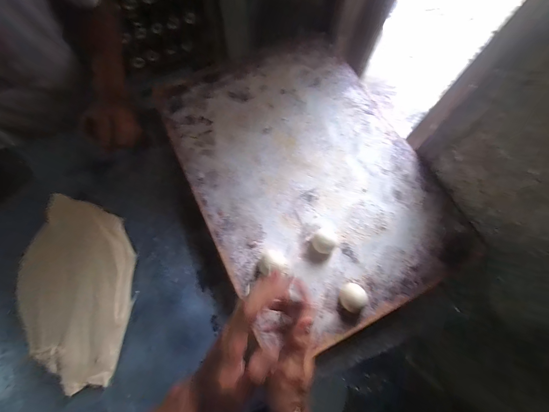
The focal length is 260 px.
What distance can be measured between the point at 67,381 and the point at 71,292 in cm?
13.7

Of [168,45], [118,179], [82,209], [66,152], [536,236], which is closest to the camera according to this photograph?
[536,236]

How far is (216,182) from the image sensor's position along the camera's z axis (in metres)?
0.511

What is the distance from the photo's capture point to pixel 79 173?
601 mm

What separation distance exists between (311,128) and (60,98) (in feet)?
2.015

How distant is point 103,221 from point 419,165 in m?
0.628

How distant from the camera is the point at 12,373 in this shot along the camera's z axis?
0.447 meters

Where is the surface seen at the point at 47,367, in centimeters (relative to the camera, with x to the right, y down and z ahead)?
(-36.2, 25.7, 42.1)

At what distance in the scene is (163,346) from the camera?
44.9 cm

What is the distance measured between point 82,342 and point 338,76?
71.8 centimetres

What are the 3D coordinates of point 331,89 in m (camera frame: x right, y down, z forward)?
(0.129, -0.263, 0.594)

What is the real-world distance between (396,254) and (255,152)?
0.326 metres

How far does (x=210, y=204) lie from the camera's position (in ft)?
1.625

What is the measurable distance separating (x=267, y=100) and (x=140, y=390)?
581 mm

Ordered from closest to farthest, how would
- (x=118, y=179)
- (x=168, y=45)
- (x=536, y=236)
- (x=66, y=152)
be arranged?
1. (x=536, y=236)
2. (x=118, y=179)
3. (x=66, y=152)
4. (x=168, y=45)

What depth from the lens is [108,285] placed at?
0.469 m

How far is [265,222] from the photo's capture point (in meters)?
0.485

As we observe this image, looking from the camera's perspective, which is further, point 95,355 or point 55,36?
point 55,36

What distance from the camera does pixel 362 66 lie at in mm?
691

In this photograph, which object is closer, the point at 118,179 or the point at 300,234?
the point at 300,234

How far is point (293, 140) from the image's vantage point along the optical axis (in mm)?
540

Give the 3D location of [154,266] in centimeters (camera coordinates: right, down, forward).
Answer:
(-22.8, 11.5, 49.9)
